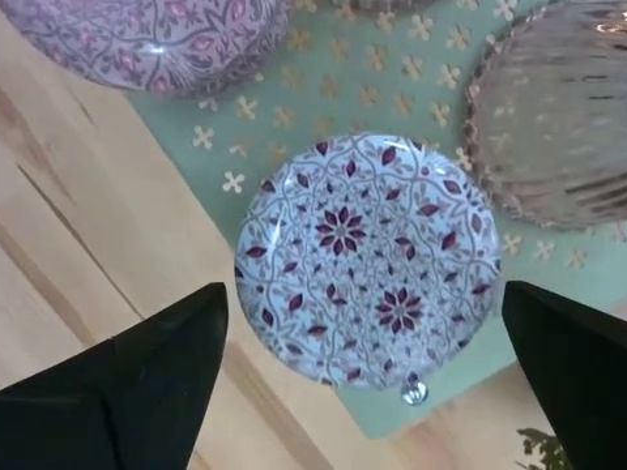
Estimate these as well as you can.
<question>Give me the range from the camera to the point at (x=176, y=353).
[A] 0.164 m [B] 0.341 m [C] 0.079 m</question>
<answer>[C] 0.079 m</answer>
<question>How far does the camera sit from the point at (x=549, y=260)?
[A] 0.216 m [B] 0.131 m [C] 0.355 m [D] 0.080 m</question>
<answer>[B] 0.131 m</answer>
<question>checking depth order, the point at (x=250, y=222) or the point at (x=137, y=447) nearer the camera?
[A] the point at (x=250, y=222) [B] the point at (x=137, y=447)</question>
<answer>[B] the point at (x=137, y=447)</answer>
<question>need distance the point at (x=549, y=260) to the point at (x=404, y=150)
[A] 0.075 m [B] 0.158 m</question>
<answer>[A] 0.075 m</answer>
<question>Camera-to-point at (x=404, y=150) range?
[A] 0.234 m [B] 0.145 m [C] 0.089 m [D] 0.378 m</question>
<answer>[C] 0.089 m</answer>
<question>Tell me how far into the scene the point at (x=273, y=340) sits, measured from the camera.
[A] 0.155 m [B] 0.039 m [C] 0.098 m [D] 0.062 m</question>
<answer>[C] 0.098 m</answer>
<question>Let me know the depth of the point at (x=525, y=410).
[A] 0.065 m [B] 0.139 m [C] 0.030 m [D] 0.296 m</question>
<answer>[D] 0.296 m</answer>
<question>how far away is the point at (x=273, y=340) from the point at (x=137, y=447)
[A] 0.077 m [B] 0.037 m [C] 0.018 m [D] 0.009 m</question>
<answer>[B] 0.037 m</answer>
